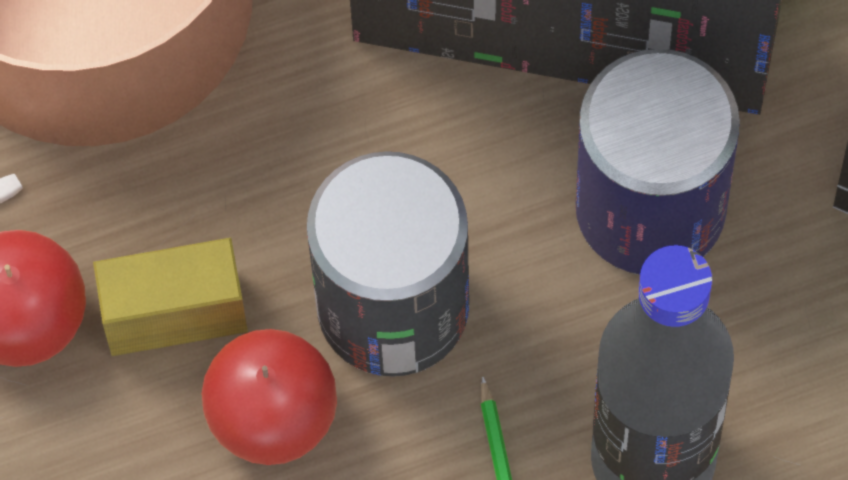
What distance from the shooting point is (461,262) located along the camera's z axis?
5.508ft

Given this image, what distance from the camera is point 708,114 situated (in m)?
1.689

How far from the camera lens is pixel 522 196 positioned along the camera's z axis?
179.5cm

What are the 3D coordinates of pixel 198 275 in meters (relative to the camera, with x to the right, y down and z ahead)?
(-0.107, 0.017, 1.732)

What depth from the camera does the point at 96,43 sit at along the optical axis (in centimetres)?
182.6

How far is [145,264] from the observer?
173.4cm

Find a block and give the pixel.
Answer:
(170, 296)

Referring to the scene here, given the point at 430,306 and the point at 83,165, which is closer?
the point at 430,306

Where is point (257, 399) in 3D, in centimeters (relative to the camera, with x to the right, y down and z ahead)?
(-7.7, 7.4, 169.6)

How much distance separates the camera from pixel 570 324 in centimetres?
176.9

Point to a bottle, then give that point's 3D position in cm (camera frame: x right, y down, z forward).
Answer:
(663, 377), at (10.4, 6.0, 158.2)

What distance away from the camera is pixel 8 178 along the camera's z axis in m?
1.797

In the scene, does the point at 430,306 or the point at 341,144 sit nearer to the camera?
the point at 430,306

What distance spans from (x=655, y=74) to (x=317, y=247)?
178mm

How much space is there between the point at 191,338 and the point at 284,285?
0.176ft

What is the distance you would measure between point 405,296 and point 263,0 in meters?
0.240

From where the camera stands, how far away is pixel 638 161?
1681 millimetres

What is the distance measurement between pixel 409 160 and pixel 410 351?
10.0 centimetres
